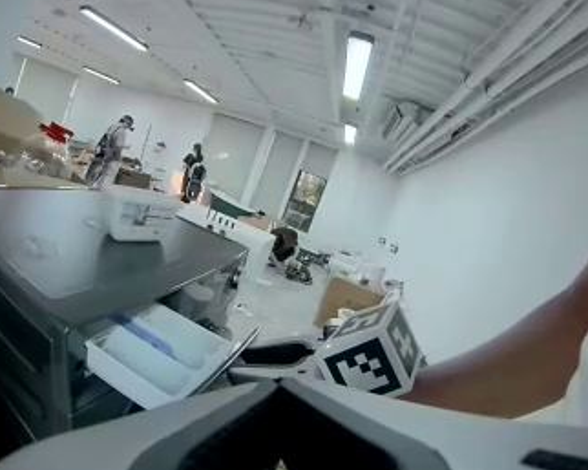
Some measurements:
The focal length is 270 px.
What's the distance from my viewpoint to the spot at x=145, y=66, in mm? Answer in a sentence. The distance from the camera to the spot at x=145, y=66 is 4166 mm.
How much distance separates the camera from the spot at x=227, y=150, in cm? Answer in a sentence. From the viewpoint of this photo, the spot at x=227, y=150 is 469.9 cm away.
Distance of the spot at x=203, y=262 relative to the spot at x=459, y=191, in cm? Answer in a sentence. The actual distance between the spot at x=459, y=191 and the spot at x=203, y=262 is close to 287.4 cm.
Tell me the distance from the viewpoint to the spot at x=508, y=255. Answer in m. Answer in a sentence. From where the picture was taken, the spot at x=508, y=255 is about 1.532 m away.
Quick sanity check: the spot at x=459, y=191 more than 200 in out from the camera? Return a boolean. false
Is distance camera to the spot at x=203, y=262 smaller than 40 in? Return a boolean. true
